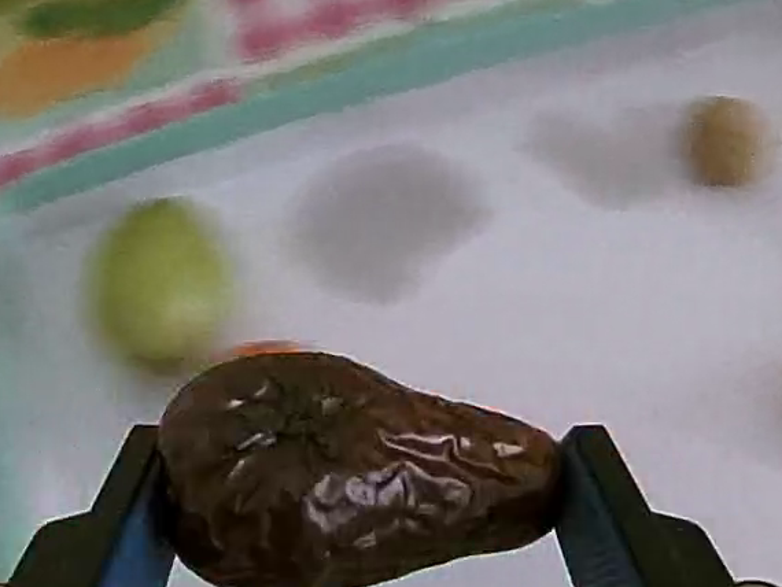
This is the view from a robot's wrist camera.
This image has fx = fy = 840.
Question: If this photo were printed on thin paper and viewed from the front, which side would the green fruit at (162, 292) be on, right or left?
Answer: left

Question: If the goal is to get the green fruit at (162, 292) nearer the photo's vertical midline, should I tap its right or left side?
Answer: left

